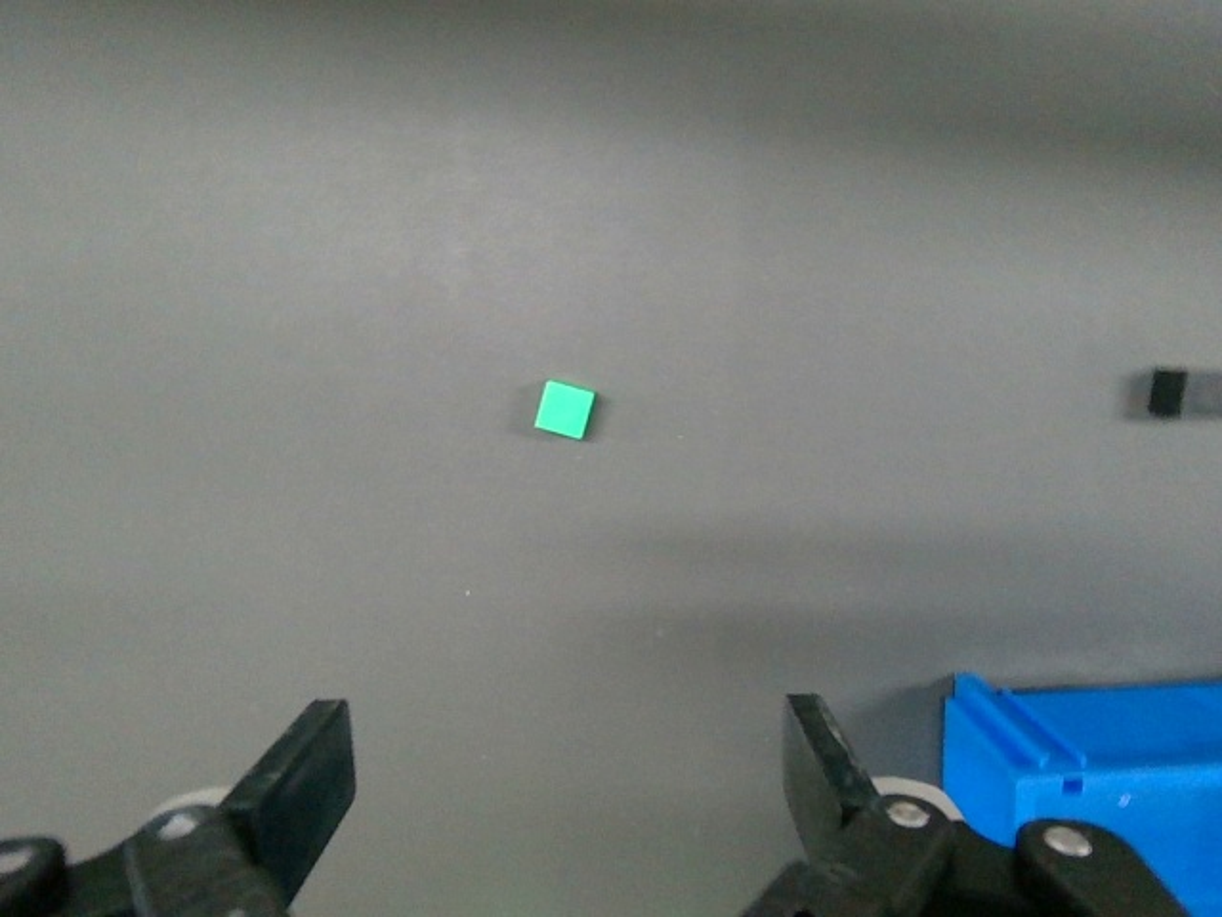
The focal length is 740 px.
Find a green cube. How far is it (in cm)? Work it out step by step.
Pixel: (566, 409)
Edges: (539, 402), (593, 417)
Size in pixels = √((593 - 539)² + (417 - 402)²) = 56 px
Real size ≈ 4.2 cm
Distance from the camera = focal length × real size / size in pixels = 740 × 4.2 / 56 = 55.5 cm
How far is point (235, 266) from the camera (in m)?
0.556
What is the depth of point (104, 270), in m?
0.556
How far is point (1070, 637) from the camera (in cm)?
60.7
